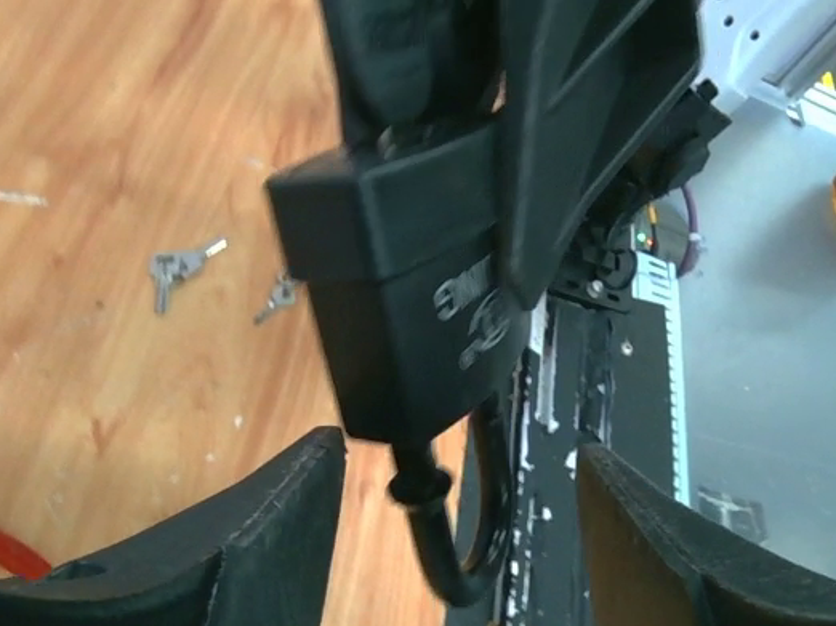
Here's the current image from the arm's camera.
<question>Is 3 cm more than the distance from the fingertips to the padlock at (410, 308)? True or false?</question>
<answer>False</answer>
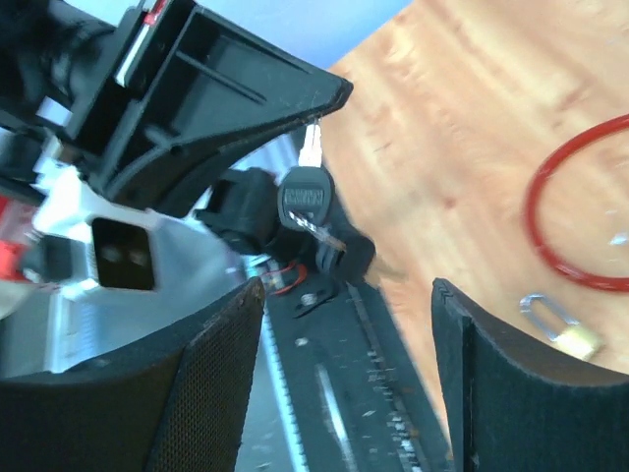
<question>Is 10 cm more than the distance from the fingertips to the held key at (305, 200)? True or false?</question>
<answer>True</answer>
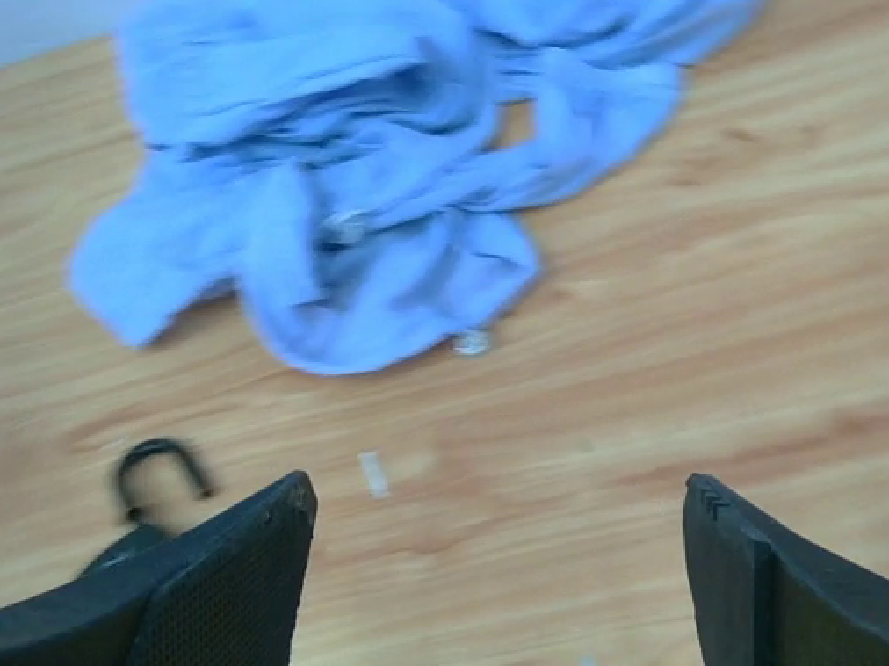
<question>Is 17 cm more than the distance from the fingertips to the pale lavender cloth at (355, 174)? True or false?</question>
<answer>False</answer>
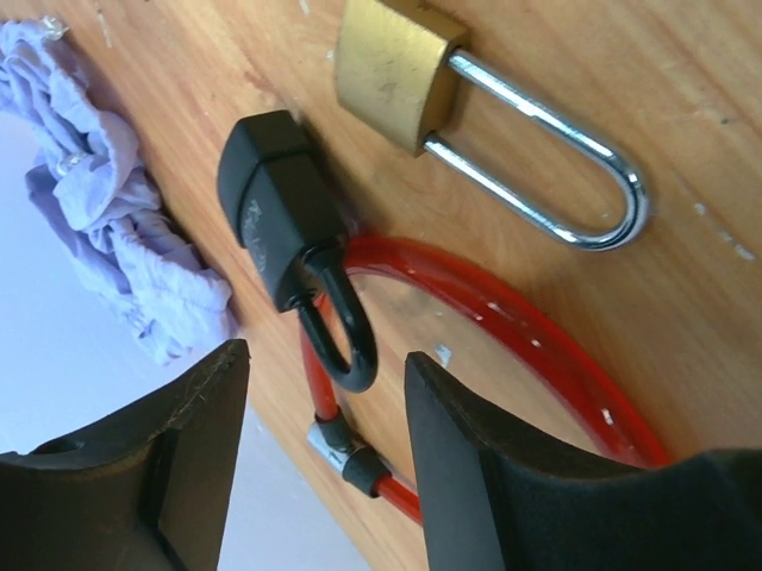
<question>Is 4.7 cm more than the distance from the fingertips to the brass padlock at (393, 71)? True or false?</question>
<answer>False</answer>
